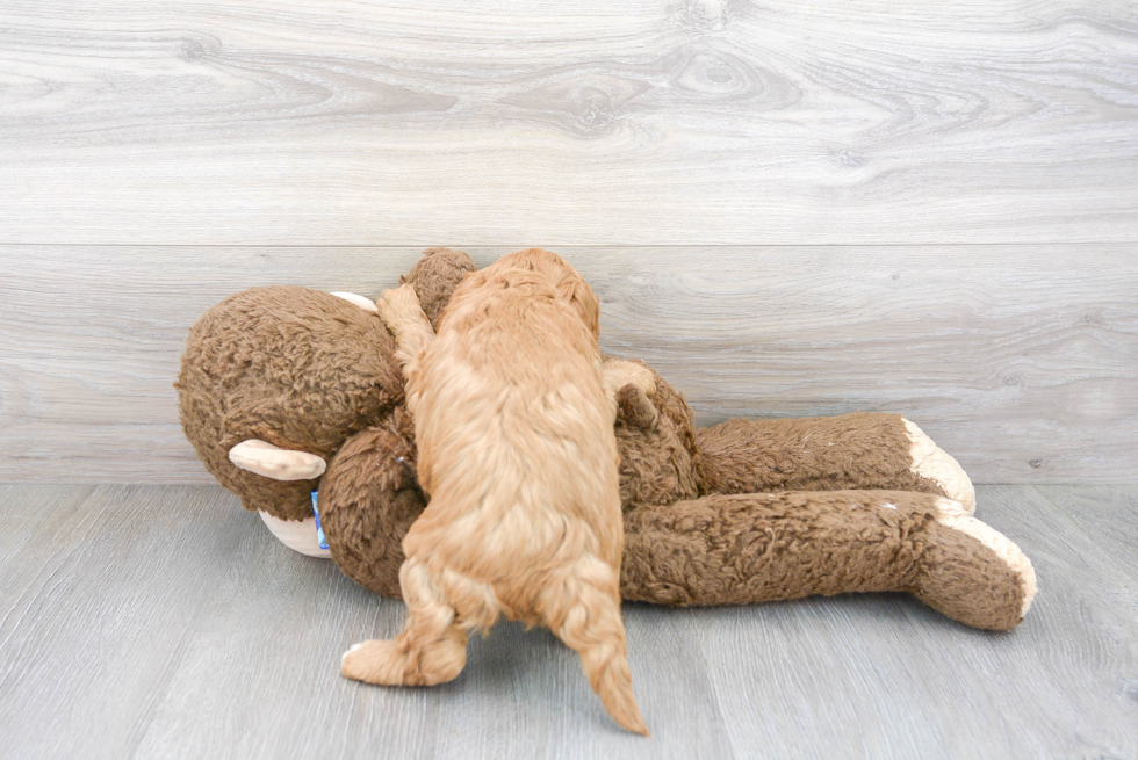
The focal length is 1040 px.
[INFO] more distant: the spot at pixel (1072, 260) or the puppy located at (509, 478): the spot at pixel (1072, 260)
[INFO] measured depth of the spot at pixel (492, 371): 67.6 centimeters
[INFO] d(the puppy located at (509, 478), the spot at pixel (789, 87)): 41.9 centimeters
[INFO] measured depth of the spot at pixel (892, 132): 86.1 centimeters
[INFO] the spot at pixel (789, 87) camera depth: 84.4 centimeters
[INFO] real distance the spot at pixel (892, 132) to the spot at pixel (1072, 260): 20.1 centimeters
